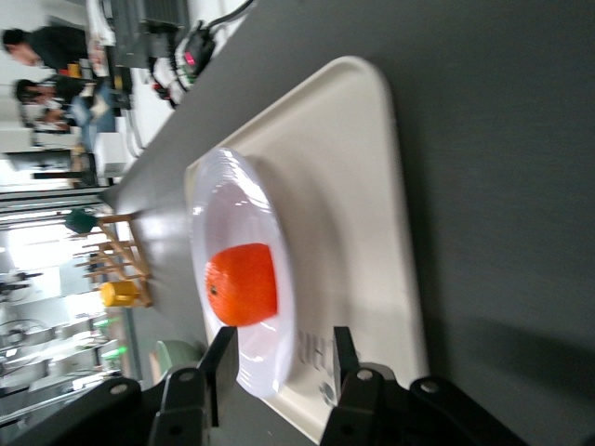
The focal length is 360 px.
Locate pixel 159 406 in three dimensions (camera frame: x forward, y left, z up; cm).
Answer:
(10.6, 4.2, -5.4)

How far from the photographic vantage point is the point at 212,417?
121mm

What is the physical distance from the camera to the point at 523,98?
13.9cm

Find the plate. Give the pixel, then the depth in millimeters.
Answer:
(223, 200), 375 millimeters

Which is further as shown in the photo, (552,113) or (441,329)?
(441,329)

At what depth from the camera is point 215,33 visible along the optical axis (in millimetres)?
403

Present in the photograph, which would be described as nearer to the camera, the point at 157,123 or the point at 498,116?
the point at 498,116

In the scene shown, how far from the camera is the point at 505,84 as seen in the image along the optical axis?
0.473 feet

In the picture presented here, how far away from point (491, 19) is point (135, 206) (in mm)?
994

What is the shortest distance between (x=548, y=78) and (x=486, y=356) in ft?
0.395

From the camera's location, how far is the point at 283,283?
0.255 m

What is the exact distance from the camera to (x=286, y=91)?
0.279 metres

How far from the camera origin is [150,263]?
2.953ft

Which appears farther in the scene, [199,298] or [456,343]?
[199,298]

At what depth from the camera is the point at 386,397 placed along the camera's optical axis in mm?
109

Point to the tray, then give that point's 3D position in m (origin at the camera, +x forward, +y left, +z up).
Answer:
(349, 177), at (0.228, -0.031, 0.030)

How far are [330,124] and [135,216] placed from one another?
2.990 ft

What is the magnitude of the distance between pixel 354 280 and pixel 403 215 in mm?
61

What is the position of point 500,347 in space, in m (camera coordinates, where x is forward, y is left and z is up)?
(0.160, -0.090, -0.055)
